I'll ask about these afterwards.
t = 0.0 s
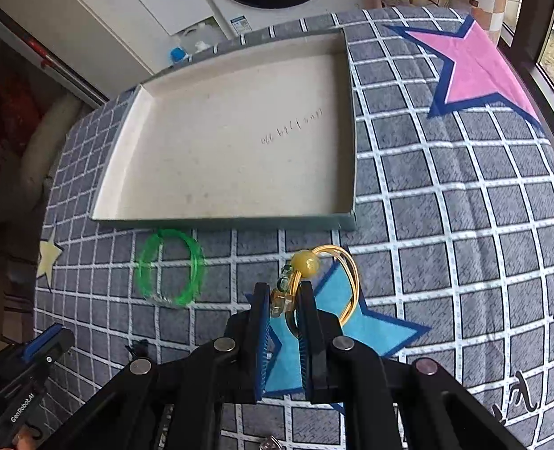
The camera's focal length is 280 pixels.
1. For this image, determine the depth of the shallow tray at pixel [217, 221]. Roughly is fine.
0.21 m
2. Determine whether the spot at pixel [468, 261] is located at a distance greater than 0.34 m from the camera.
no
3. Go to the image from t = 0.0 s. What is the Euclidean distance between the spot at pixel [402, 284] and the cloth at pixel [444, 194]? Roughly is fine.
0.08 m
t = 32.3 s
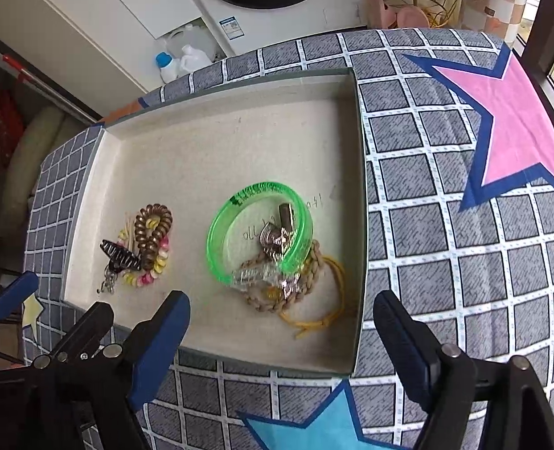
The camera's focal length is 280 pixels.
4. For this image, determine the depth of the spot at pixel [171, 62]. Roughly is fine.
0.90 m
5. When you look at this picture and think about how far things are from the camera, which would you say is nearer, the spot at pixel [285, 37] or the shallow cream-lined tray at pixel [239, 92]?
the shallow cream-lined tray at pixel [239, 92]
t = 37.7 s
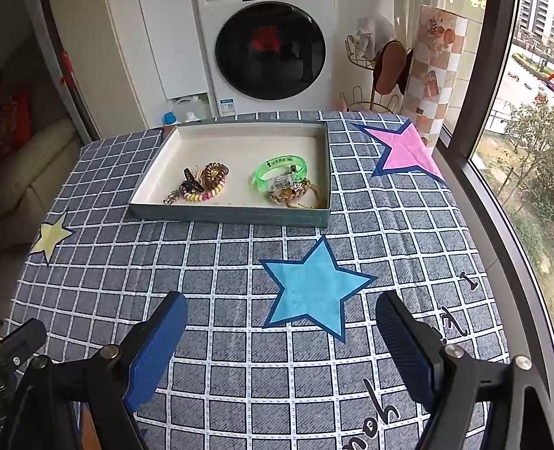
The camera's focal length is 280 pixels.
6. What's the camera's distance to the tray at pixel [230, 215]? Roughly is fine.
0.36 m
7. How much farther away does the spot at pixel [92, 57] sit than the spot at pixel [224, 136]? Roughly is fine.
0.23 m
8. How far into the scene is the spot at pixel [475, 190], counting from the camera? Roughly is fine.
0.86 m
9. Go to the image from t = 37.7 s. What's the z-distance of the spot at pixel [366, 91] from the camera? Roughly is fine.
1.24 m
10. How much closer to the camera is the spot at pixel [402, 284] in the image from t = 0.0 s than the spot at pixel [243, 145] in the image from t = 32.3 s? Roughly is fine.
0.05 m
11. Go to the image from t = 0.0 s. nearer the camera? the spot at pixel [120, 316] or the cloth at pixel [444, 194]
the cloth at pixel [444, 194]
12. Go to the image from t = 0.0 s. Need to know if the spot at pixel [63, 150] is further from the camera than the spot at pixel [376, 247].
yes
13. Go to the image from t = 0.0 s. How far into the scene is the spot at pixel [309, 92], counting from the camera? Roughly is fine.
0.25 m
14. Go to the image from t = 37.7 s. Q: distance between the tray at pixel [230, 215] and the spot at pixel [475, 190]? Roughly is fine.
0.98 m
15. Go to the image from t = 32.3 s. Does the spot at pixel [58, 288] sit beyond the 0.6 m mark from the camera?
no
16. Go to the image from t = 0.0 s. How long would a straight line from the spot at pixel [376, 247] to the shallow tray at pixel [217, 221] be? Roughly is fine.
0.12 m
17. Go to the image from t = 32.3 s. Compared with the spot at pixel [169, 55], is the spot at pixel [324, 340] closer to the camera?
yes
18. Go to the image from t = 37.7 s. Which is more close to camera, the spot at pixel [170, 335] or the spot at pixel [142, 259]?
the spot at pixel [170, 335]
